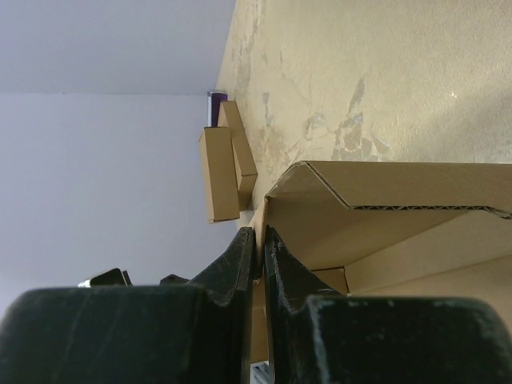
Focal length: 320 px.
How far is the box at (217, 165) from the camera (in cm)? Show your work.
True size ~ 17.7 cm
Edge pixels: (213, 128), (224, 220)
Apparent size = sqrt((224 - 213)**2 + (220 - 128)**2) = 93 px
Depth = focal length * true size / apparent size = 320 * 17.7 / 93 = 60.9 cm
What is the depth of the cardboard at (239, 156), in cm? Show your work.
True size ~ 21.3 cm
Edge pixels: (226, 101), (250, 198)
Apparent size = sqrt((250 - 226)**2 + (198 - 101)**2) = 100 px
Depth = focal length * true size / apparent size = 320 * 21.3 / 100 = 68.2 cm
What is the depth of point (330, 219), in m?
0.170
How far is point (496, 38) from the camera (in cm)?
16.3
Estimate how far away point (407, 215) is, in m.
0.180
